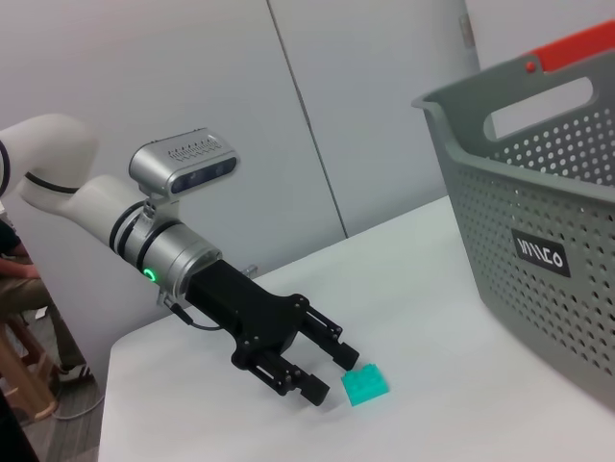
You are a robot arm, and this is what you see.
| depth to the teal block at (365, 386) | 47.2 cm |
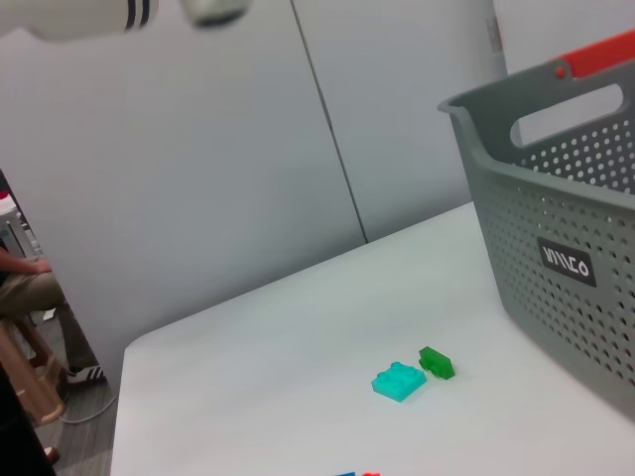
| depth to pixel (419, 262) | 72.3 cm |
